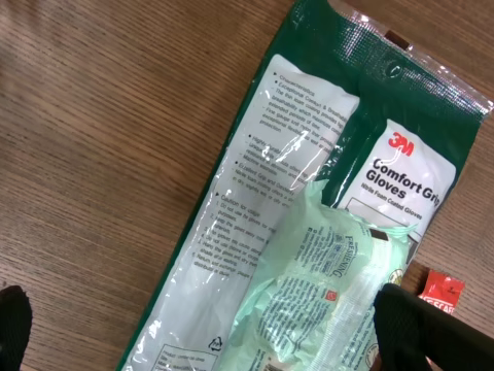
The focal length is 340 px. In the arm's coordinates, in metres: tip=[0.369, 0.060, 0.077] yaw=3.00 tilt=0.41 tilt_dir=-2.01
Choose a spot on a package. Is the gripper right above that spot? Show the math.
Package: at (340, 81)
Spot straight below the gripper: (183, 237)
Error right in the image ≈ 0.084 m
Error up in the image ≈ 0.086 m
Image right, in the arm's axes = (cos(yaw), sin(yaw)) = (cos(3.00), sin(3.00)) = (-0.990, 0.141)
Image up, in the arm's axes = (-sin(yaw), cos(yaw)) = (-0.141, -0.990)
Move = error right * image right + error up * image up = 0.084 * (-0.990, 0.141) + 0.086 * (-0.141, -0.990) = (-0.095, -0.073) m
Target = tip + move = (0.369, 0.060) + (-0.095, -0.073) = (0.274, -0.013) m
Length of the move = sqrt((-0.095)^2 + (-0.073)^2) = 0.120 m
Lined up (within 0.02 m)? 0.120 >= 0.02, so no
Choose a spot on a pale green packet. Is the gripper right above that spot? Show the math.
Pale green packet: at (330, 259)
Spot straight below the gripper: (183, 237)
Error right in the image ≈ 0.065 m
Error up in the image ≈ -0.002 m
Image right, in the arm's axes = (cos(yaw), sin(yaw)) = (cos(3.00), sin(3.00)) = (-0.990, 0.141)
Image up, in the arm's axes = (-sin(yaw), cos(yaw)) = (-0.141, -0.990)
Move = error right * image right + error up * image up = 0.065 * (-0.990, 0.141) + (-0.002) * (-0.141, -0.990) = (-0.064, 0.011) m
Target = tip + move = (0.369, 0.060) + (-0.064, 0.011) = (0.305, 0.071) m
Length of the move = sqrt((-0.064)^2 + 0.011^2) = 0.065 m
Lined up (within 0.02 m)? 0.065 >= 0.02, so no
